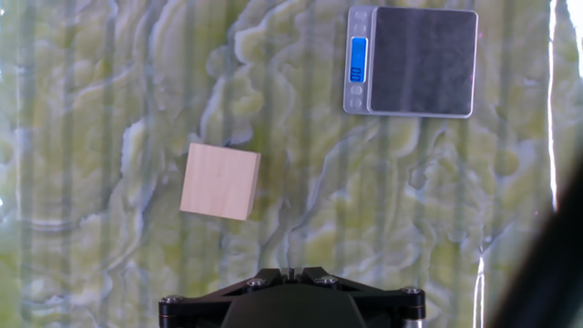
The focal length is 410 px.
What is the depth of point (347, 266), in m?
0.427
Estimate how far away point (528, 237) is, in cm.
42.6
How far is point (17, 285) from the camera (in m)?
0.423
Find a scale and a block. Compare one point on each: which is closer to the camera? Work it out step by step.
Scale: pixel (411, 61), depth ≈ 40.5 cm
Block: pixel (219, 181), depth ≈ 36.2 cm
Depths: 36.2 < 40.5
Closer: block
